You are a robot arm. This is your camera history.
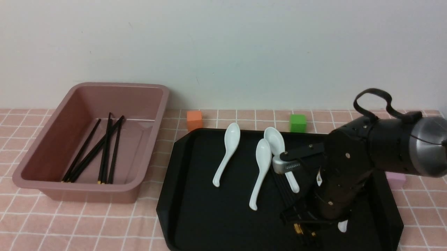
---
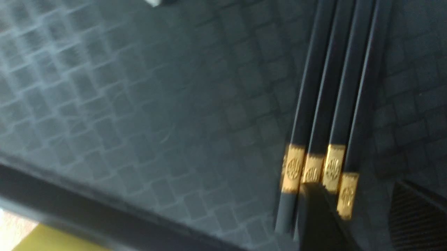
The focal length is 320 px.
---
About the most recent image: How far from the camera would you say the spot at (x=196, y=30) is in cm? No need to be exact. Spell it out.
fourteen centimetres
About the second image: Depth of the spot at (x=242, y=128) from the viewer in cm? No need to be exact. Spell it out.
fourteen centimetres
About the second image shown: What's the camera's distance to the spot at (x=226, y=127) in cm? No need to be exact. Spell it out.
fourteen centimetres
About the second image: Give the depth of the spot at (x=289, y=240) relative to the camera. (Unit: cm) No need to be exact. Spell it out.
sixteen centimetres
